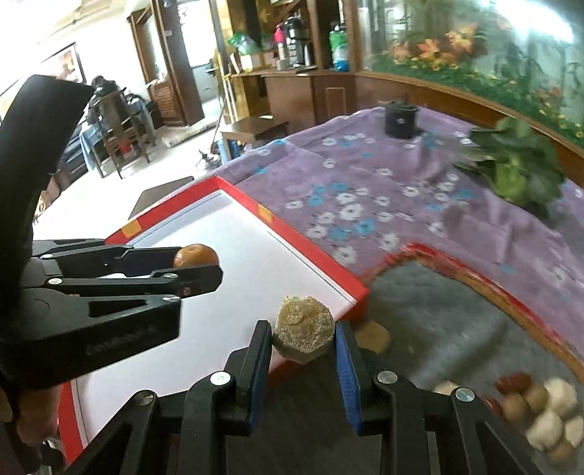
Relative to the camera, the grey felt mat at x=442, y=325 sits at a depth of 16.6 centimetres.
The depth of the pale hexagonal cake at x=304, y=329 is 11.0 centimetres.
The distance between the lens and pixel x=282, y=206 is 30.8 centimetres.
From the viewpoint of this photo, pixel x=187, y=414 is 5.6 centimetres away.
